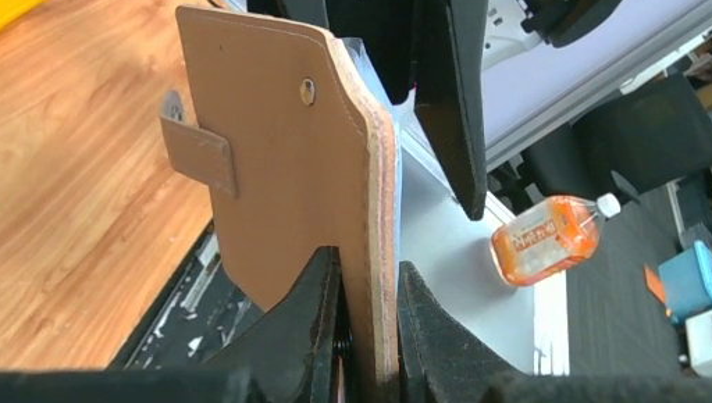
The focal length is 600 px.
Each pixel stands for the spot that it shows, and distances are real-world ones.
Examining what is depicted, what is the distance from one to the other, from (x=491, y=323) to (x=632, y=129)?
2.07m

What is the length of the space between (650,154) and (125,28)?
7.673 feet

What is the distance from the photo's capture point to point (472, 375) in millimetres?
77

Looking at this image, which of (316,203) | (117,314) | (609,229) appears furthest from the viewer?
(609,229)

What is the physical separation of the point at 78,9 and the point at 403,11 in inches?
21.32

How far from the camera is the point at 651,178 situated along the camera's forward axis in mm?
2400

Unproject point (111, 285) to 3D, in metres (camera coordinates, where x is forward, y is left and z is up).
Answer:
(0.516, 0.207, -0.071)

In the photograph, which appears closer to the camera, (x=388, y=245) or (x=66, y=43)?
(x=388, y=245)

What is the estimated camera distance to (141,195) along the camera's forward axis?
57.8 centimetres

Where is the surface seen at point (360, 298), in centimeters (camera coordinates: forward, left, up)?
(12.3, -0.1, -2.0)

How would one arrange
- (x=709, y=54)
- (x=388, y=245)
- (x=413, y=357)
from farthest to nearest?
(x=709, y=54)
(x=388, y=245)
(x=413, y=357)

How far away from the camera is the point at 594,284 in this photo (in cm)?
318.8

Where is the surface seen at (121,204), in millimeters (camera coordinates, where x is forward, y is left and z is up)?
(558, 215, -3)

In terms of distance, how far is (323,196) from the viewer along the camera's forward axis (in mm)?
145

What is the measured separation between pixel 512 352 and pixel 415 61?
72.7 centimetres

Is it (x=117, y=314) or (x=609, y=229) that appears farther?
(x=609, y=229)

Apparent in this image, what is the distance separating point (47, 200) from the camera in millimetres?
514

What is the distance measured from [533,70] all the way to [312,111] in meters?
0.78

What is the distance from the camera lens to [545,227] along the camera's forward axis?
87.9 cm

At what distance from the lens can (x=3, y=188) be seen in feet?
1.62

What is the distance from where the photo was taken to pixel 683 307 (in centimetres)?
366.6

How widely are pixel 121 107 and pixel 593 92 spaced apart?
0.62 m

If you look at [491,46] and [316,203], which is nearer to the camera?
[316,203]
